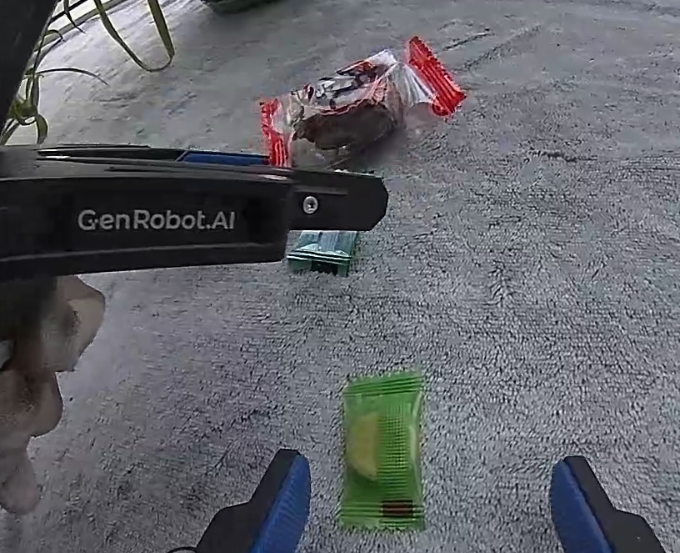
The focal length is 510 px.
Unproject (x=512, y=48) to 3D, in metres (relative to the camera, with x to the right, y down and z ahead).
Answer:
(0.080, -0.114, 0.225)

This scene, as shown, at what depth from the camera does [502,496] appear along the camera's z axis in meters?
0.122

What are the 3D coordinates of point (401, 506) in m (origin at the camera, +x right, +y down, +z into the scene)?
(0.016, 0.063, 0.131)

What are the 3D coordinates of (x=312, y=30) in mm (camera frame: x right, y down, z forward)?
(-23, -158, 305)

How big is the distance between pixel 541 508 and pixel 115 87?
0.429 metres

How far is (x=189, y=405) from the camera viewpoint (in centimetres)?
17.9

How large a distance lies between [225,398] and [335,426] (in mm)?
45

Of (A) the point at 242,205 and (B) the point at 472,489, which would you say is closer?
(A) the point at 242,205

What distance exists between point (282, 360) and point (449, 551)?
0.276ft

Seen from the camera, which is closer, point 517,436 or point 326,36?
point 517,436

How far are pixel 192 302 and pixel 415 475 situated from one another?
0.118 m

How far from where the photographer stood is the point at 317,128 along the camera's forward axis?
20.8 cm

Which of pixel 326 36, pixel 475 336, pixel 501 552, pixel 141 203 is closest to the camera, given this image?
pixel 141 203

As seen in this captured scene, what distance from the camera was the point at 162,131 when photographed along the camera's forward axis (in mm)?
301

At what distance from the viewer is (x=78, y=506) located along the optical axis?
17.5 centimetres

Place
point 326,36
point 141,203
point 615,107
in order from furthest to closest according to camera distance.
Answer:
point 326,36 > point 615,107 > point 141,203

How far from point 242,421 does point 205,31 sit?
1.094 ft

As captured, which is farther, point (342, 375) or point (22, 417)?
point (342, 375)

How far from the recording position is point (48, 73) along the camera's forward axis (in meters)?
0.541

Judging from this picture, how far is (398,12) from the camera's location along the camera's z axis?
281 mm

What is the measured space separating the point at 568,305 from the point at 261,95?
0.681ft

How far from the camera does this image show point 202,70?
33.1 centimetres

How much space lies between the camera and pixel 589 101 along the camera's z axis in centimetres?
18.9
